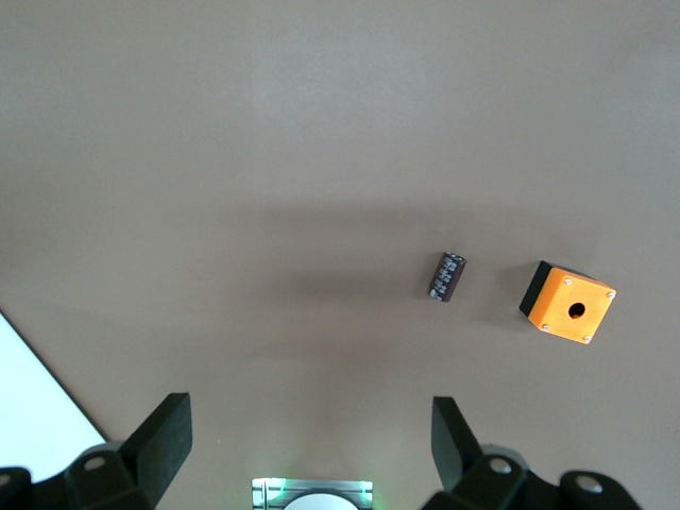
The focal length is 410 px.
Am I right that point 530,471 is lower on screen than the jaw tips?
Yes.
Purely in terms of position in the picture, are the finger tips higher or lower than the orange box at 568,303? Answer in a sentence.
In the picture, the finger tips appear lower than the orange box at 568,303.
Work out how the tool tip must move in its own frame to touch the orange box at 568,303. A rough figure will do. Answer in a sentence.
Move 0.29 metres right, 0.04 metres down and 0.34 metres forward.
